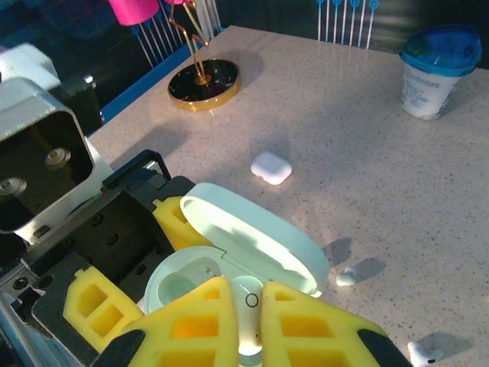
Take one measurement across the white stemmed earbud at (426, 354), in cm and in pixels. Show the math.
Physical size ≈ 3.2 cm
Opposite edges: (409, 354), (442, 354)
Size in the image = 442 - 409 = 33 px
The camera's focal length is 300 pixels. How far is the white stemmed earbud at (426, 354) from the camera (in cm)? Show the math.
Distance from the camera = focal length · physical size / size in the image = 300 · 3.2 / 33 = 29.1 cm
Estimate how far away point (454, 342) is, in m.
0.289
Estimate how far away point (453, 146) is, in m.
0.426
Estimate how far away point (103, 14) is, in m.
0.609
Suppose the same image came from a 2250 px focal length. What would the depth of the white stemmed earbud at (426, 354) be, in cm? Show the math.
Distance from the camera = focal length · physical size / size in the image = 2250 · 3.2 / 33 = 218.2 cm
